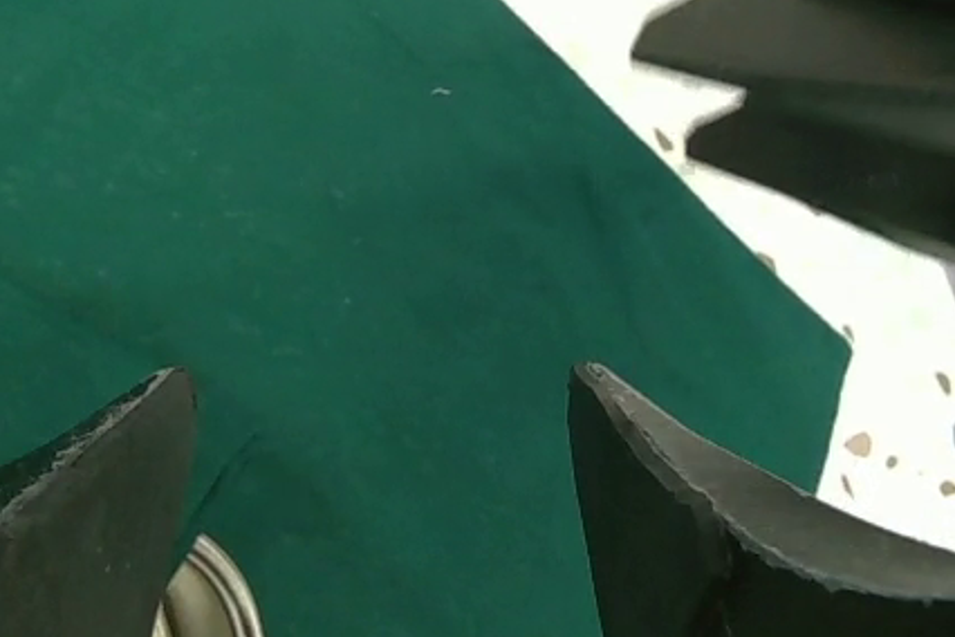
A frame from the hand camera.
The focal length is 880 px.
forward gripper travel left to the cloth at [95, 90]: 11.1 centimetres.
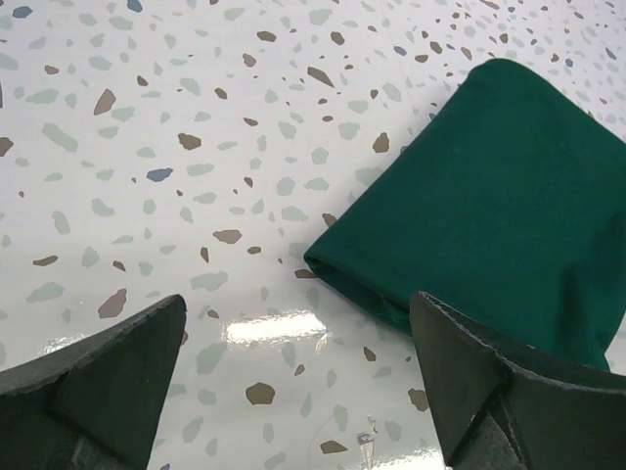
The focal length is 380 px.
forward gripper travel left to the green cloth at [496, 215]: 12.0 centimetres.
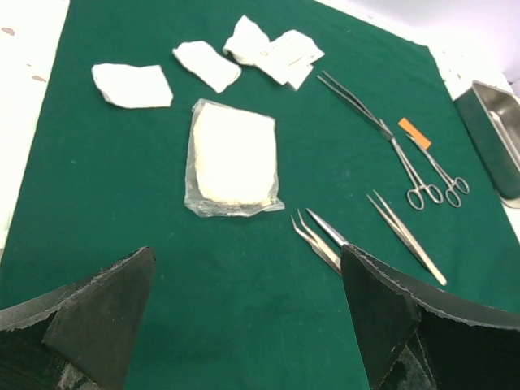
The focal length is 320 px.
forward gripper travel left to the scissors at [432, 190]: 21.4 centimetres.
